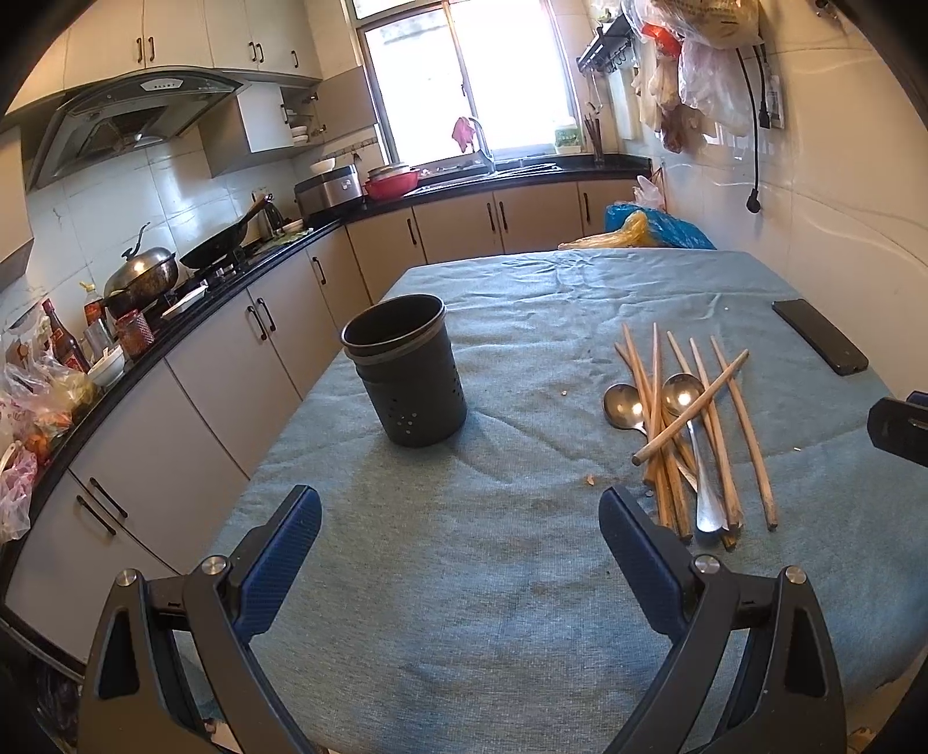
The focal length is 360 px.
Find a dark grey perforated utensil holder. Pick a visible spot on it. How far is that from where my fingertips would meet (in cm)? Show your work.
Where the fingertips would meet: pixel (460, 481), depth: about 13.1 cm
Dark grey perforated utensil holder: pixel (405, 370), depth: about 24.4 cm
Ahead = object depth - fingertip depth = 24.4 - 13.1 = 11.3 cm
Right of the fingertips: about -3.8 cm
Down from the fingertips: about -4.7 cm
Total distance = sqrt(ahead^2 + right^2 + down^2) = sqrt(11.3^2 + (-3.8)^2 + (-4.7)^2) = 12.8 cm
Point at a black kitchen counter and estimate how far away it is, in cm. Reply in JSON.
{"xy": [173, 324], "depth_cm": 71.7}
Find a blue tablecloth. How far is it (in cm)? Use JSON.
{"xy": [464, 550], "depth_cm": 20.7}
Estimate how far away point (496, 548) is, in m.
0.203
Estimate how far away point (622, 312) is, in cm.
39.5
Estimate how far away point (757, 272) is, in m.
0.428
